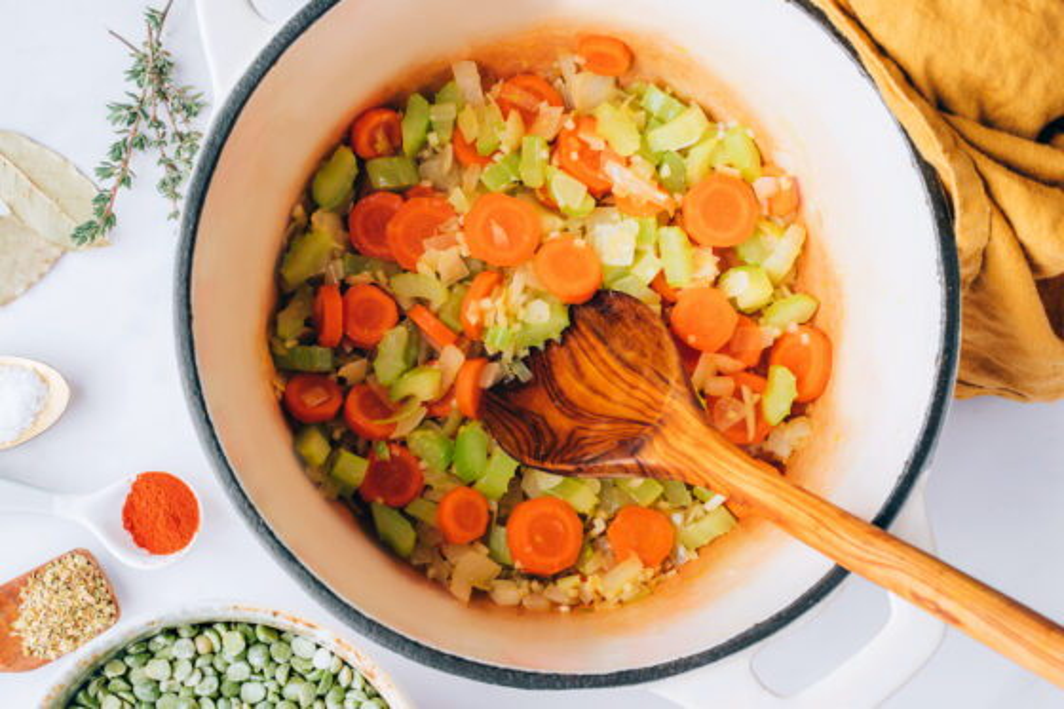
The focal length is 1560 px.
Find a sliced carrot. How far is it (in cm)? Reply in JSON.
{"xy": [721, 211], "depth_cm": 52.2}
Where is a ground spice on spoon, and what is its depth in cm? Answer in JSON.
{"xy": [160, 514], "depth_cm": 54.5}
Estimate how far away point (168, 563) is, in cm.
54.6
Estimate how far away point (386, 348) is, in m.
0.52
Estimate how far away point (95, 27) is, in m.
0.56
